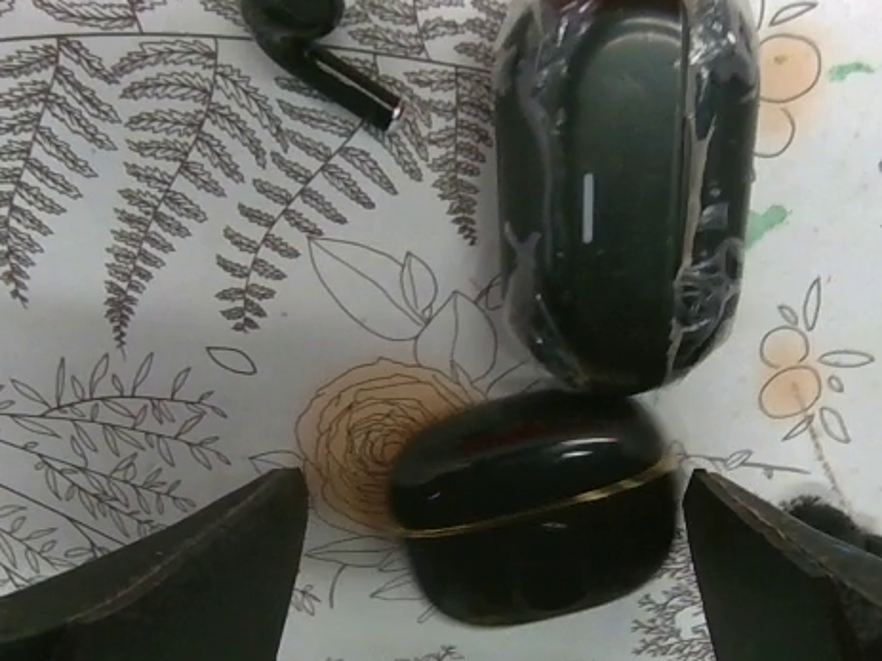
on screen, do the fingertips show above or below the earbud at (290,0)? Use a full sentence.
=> The fingertips appear below the earbud at (290,0) in the picture.
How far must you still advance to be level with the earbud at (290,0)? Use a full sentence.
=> Ignoring sideways offset, the earbud at (290,0) is ahead of the fingertips along the gripper's axis by 28mm.
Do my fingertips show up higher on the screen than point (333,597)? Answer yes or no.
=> Yes.
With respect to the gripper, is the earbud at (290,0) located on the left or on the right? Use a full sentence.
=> With the gripper as reference, the earbud at (290,0) sits to the left.
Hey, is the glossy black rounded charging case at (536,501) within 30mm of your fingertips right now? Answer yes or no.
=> Yes
